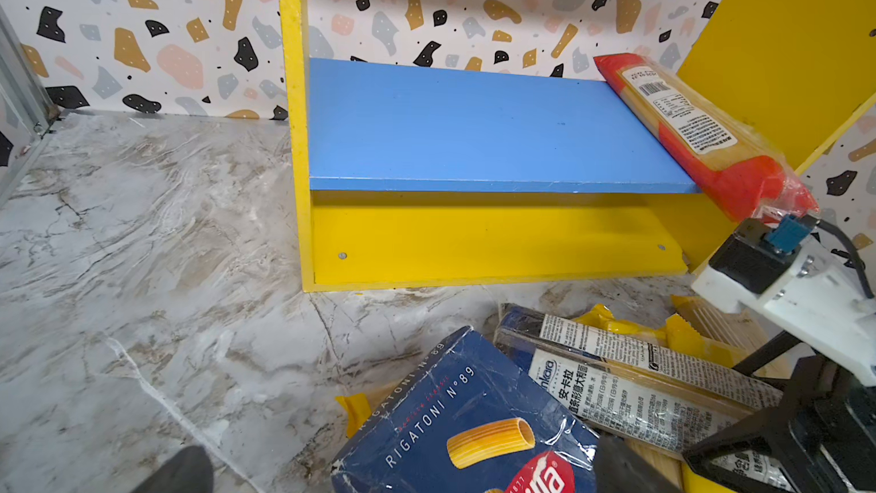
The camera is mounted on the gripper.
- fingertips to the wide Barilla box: 0.17m
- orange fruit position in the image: not found
